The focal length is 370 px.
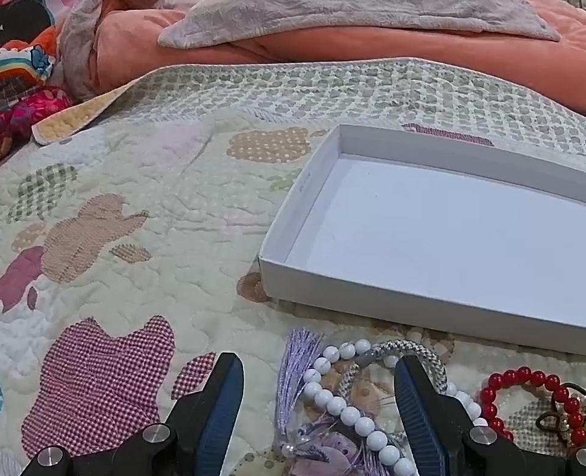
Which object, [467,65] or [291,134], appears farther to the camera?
[467,65]

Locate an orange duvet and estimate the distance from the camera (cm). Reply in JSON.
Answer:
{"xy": [383, 44], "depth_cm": 55.3}

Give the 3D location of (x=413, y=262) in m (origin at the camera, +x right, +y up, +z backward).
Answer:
(0.085, -0.016, -0.253)

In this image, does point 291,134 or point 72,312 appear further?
point 291,134

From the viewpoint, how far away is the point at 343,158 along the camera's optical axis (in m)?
0.375

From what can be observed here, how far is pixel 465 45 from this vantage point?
520 millimetres

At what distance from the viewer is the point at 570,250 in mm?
252

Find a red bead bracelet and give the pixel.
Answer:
(519, 380)

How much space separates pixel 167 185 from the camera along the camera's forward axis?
368 millimetres

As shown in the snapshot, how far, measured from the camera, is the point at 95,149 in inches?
18.18

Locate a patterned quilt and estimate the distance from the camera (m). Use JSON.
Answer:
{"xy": [110, 268], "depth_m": 0.277}

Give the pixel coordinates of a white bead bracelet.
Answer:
(363, 425)

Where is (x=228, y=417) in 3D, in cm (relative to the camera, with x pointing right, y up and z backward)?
(-1.9, -5.0, -9.5)

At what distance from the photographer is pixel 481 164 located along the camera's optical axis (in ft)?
1.102

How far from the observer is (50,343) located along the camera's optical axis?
0.733 feet

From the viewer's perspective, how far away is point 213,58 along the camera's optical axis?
0.634 meters

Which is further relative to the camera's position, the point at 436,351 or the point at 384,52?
the point at 384,52

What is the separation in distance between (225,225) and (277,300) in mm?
97

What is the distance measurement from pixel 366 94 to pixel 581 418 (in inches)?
20.59

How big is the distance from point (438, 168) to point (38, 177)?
0.498 m

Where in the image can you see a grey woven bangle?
(386, 349)

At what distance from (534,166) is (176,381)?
1.204ft
